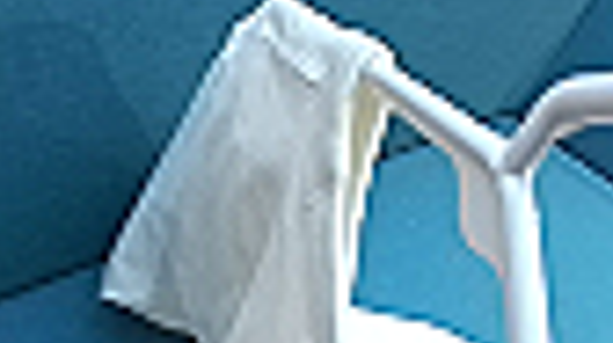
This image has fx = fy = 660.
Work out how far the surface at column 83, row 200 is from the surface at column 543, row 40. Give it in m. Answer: The Euclidean distance from the surface at column 83, row 200 to the surface at column 543, row 40 measures 0.607 m.
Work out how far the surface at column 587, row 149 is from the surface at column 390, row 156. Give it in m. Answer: The Euclidean distance from the surface at column 587, row 149 to the surface at column 390, row 156 measures 0.366 m.
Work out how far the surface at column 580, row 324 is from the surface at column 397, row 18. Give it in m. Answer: The Euclidean distance from the surface at column 580, row 324 to the surface at column 397, row 18 measures 0.402 m.
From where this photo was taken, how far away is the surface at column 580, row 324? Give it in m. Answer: Judging by eye, the surface at column 580, row 324 is 0.697 m from the camera.
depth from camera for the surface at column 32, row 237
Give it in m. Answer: The z-distance from the camera to the surface at column 32, row 237 is 0.462 m.
